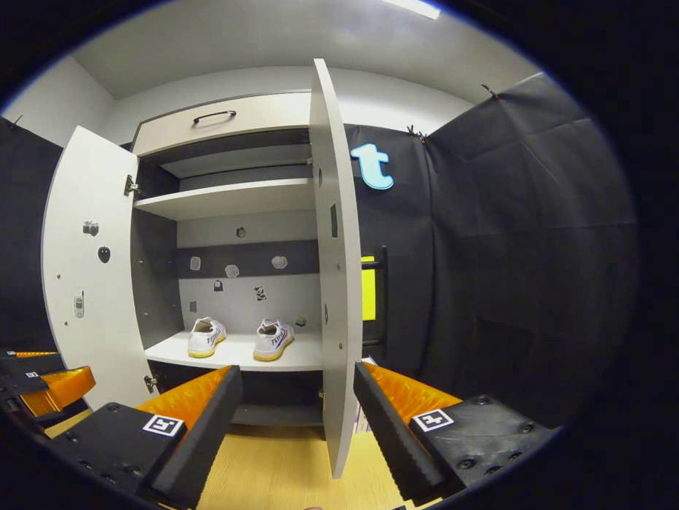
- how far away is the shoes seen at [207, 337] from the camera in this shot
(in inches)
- 18.2 inches
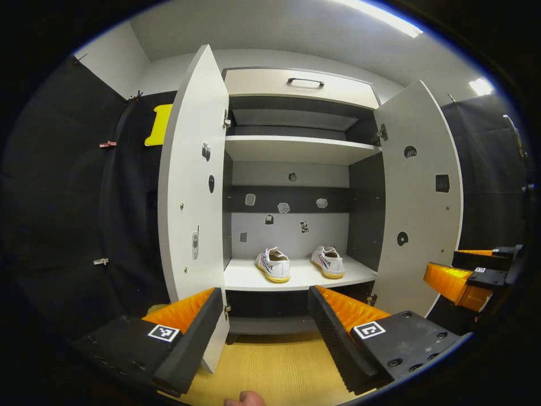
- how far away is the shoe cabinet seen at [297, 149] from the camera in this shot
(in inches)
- 21.9 inches
